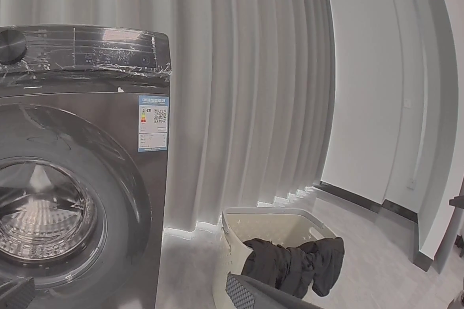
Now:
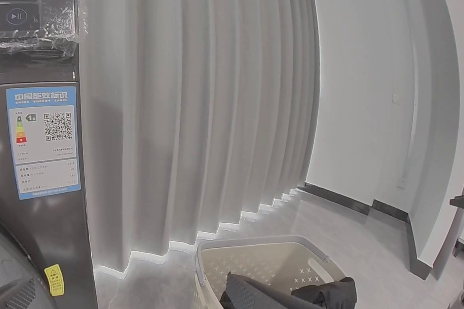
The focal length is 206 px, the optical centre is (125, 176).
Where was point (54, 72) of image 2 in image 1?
[160, 89]
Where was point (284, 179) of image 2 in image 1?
[299, 175]
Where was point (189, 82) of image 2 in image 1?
[216, 88]
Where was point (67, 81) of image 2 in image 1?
[165, 94]
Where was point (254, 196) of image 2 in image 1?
[270, 188]
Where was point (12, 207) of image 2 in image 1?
[133, 156]
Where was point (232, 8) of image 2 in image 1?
[252, 26]
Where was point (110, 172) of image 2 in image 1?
hidden
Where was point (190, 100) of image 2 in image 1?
[217, 103]
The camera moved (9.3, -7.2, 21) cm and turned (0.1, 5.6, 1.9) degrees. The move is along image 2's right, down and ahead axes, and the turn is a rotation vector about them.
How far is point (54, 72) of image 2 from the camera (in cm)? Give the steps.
Same point in image 1: (160, 89)
Lens distortion: too large to triangulate
Depth: about 18.0 cm
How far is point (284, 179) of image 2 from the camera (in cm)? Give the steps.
Same point in image 1: (299, 175)
Lens distortion: too large to triangulate
Depth: about 140.6 cm
